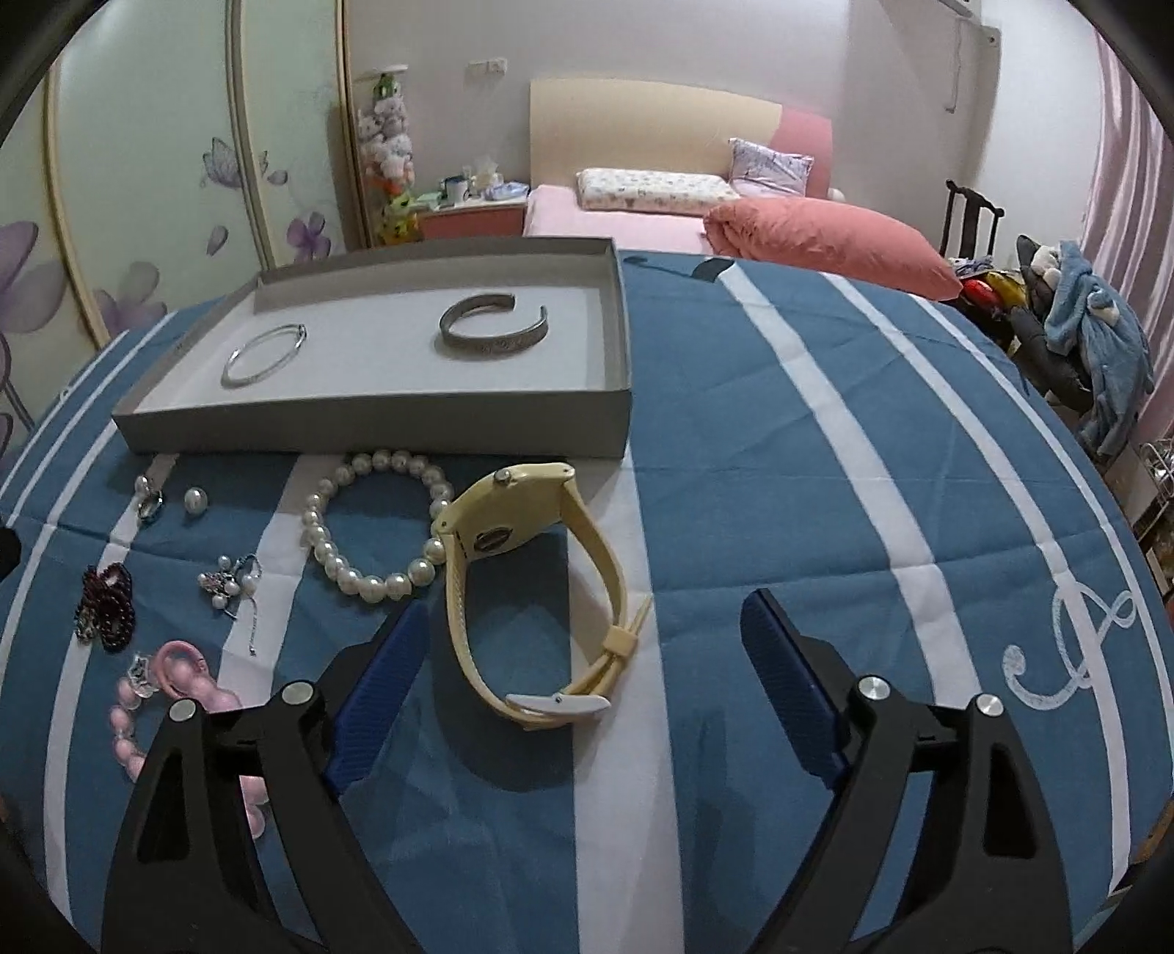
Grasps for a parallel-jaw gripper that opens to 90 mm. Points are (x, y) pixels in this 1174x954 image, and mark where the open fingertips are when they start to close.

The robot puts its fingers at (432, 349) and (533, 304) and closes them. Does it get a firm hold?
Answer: Yes

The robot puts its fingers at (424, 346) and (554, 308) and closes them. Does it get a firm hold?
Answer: Yes

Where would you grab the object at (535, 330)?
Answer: [[425, 337], [564, 319]]

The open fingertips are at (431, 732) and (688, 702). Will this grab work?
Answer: No

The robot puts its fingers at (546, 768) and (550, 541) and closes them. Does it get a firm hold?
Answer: No

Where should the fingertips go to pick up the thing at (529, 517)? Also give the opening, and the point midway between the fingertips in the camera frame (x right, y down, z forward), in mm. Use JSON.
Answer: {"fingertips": [[420, 630], [657, 593]], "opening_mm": 73, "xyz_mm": [-14, 41, 130]}

